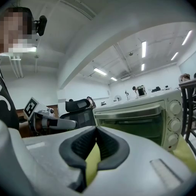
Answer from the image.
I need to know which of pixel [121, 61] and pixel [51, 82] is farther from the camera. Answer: Pixel [121, 61].
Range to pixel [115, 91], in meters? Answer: Around 6.01 m.
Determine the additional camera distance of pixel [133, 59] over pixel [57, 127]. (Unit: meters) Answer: Around 3.10 m.
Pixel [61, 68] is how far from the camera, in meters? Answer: Around 2.05 m.
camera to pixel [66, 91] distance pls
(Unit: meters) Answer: Around 2.76 m.
